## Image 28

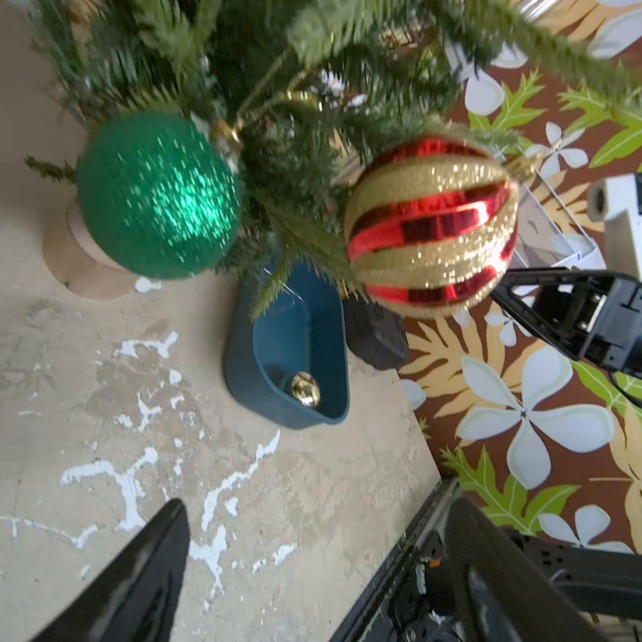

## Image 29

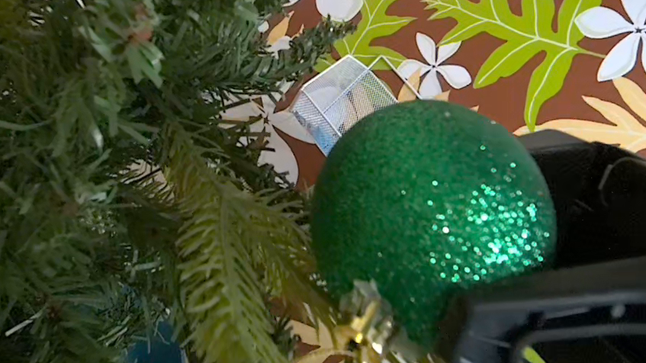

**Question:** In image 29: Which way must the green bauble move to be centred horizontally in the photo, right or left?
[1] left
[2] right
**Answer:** 1

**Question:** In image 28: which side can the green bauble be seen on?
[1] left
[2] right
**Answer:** 1

